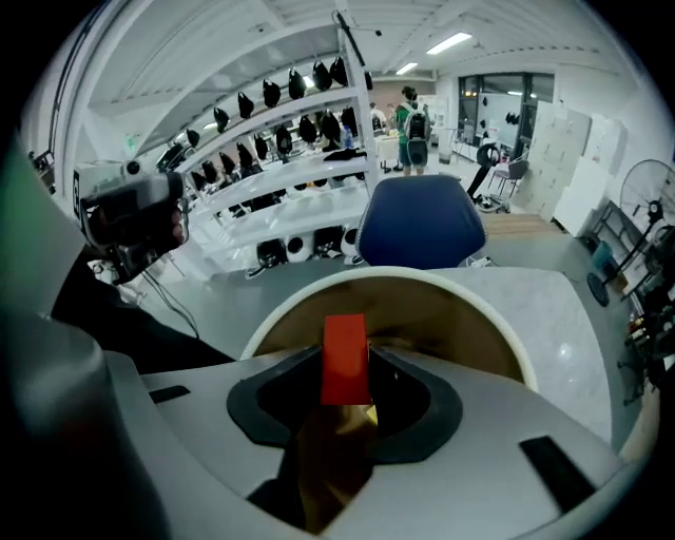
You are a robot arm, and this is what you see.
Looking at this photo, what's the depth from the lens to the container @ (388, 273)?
4.3 inches from the camera.

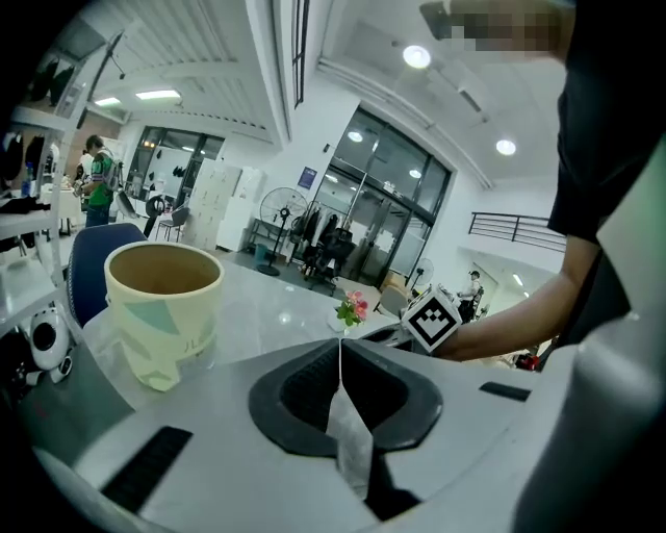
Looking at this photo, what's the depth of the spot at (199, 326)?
6.3 inches from the camera.

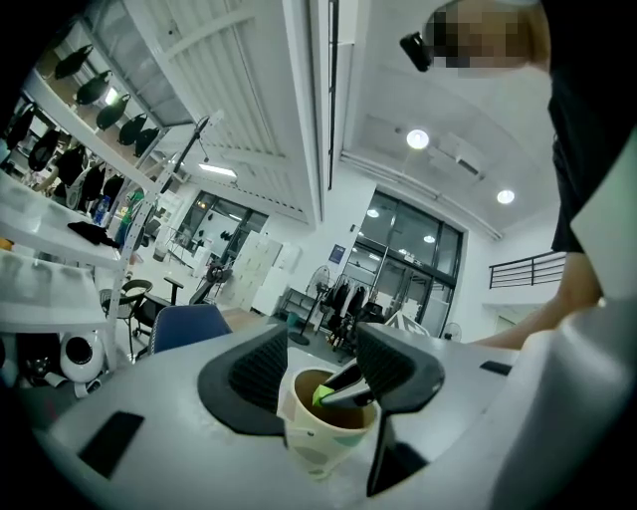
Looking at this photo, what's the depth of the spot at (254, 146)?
81.7 inches from the camera.

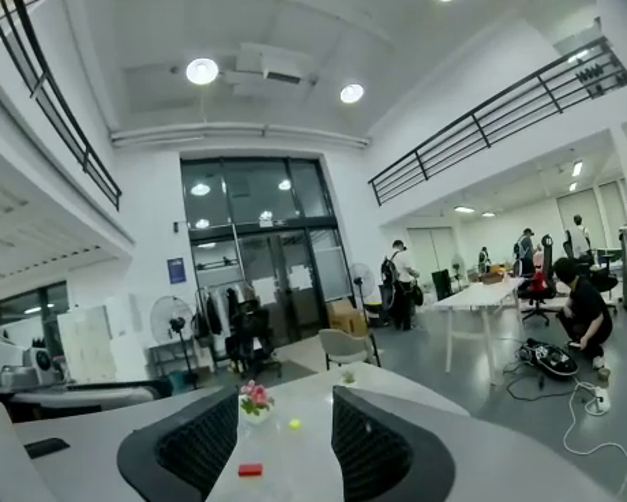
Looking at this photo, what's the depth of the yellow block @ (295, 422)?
20.5 inches from the camera.

